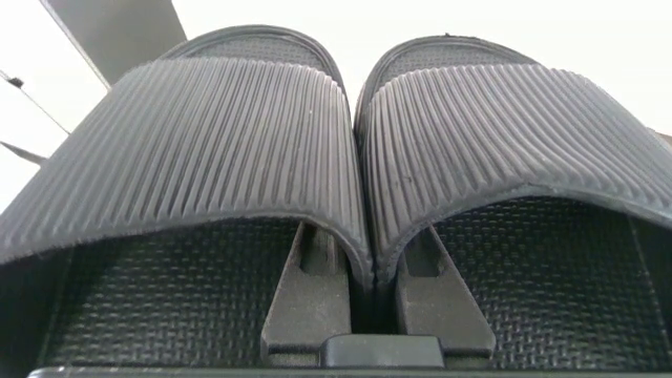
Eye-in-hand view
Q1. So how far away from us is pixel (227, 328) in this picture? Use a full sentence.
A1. Looking through the camera, pixel (227, 328) is about 92 millimeters away.

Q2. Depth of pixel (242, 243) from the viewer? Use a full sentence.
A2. In camera coordinates, pixel (242, 243) has a depth of 101 millimeters.

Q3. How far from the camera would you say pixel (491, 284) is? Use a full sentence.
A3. The distance from the camera to pixel (491, 284) is 104 millimeters.

